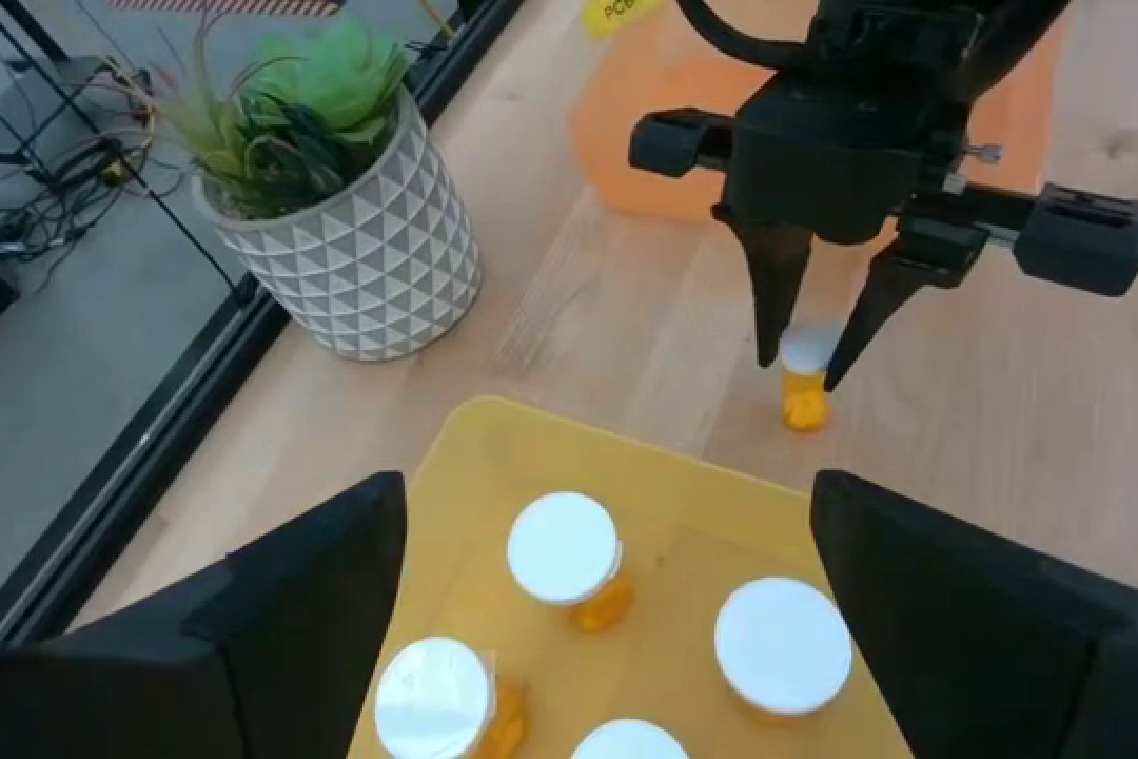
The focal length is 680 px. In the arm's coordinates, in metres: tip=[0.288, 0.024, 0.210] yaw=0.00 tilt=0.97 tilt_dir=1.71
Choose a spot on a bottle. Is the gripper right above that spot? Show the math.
Bottle: pixel (561, 536)
Where the gripper would land: (682, 722)
Error right in the picture: about -0.038 m
Error up in the picture: about 0.058 m
Picture right, in the arm's axes = (cos(yaw), sin(yaw)) = (cos(0.00), sin(0.00)) = (1.000, 0.000)
Picture up, in the arm's axes = (-sin(yaw), cos(yaw)) = (0.000, 1.000)
Move = error right * picture right + error up * picture up = -0.038 * (1.000, 0.000) + 0.058 * (0.000, 1.000) = (-0.038, 0.058) m
Target = tip + move = (0.288, 0.024) + (-0.038, 0.058) = (0.250, 0.082) m
Distance to move = sqrt((-0.038)^2 + 0.058^2) = 0.069 m
Lined up (within 0.02 m)? 0.069 >= 0.02, so no
